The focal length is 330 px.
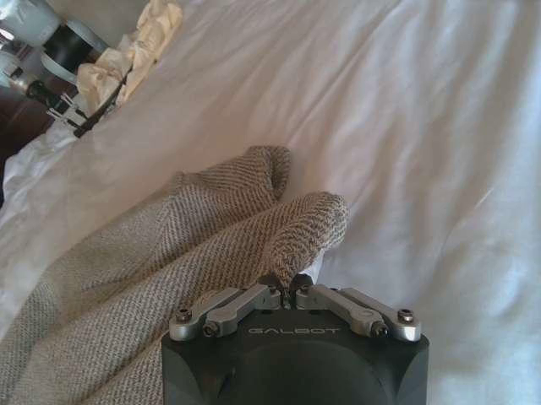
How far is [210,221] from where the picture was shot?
0.309m

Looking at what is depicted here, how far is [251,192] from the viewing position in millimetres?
310
